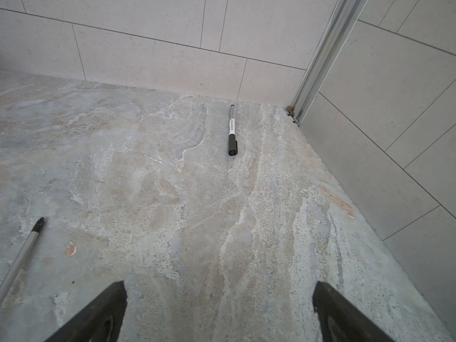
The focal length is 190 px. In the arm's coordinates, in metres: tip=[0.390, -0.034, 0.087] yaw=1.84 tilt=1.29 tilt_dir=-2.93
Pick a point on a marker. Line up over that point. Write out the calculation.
Marker: at (232, 143)
Where the gripper would land: (205, 322)
Error right in the picture: about 0.025 m
Error up in the picture: about 0.209 m
Picture right, in the arm's axes = (cos(yaw), sin(yaw)) = (cos(1.84), sin(1.84)) = (-0.266, 0.964)
Picture up, in the arm's axes = (-sin(yaw), cos(yaw)) = (-0.964, -0.266)
Move = error right * picture right + error up * picture up = 0.025 * (-0.266, 0.964) + 0.209 * (-0.964, -0.266) = (-0.208, -0.031) m
Goal = tip + move = (0.390, -0.034) + (-0.208, -0.031) = (0.182, -0.065) m
Length of the move = sqrt((-0.208)^2 + (-0.031)^2) = 0.210 m
Lined up to begin with (within 0.02 m)? 0.210 >= 0.02, so no
